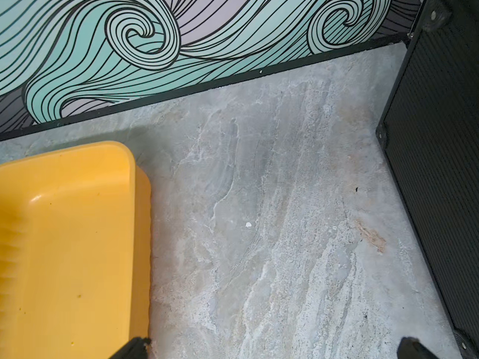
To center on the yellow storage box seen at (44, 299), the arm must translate left.
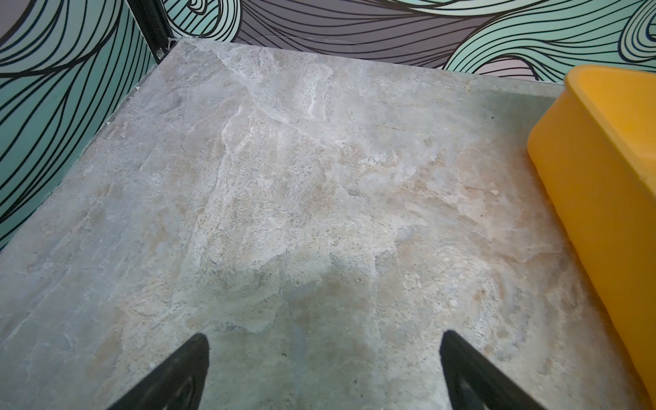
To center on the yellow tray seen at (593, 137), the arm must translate right.
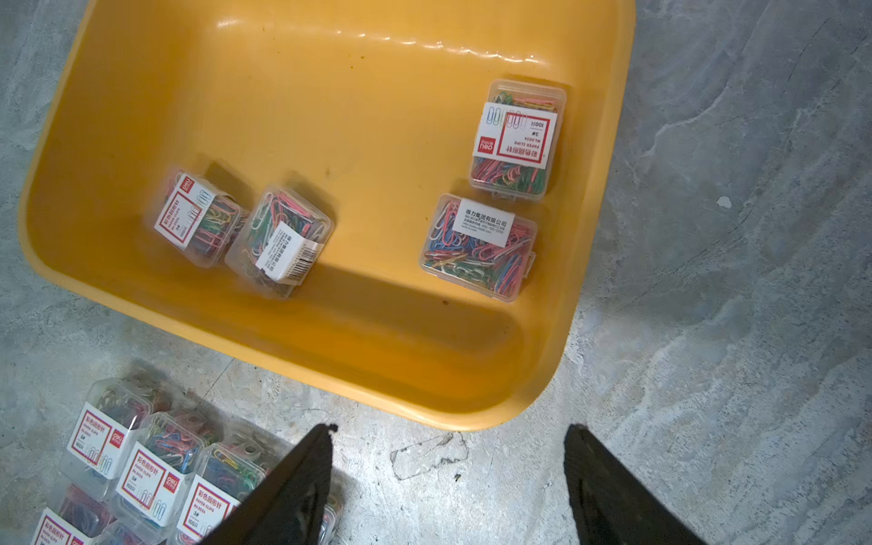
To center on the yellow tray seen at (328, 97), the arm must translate left.
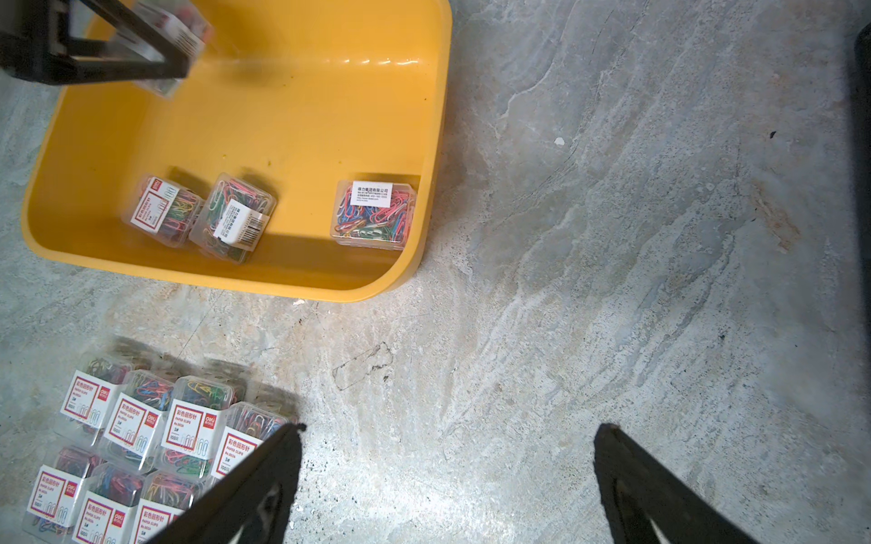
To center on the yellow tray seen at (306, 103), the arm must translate left.
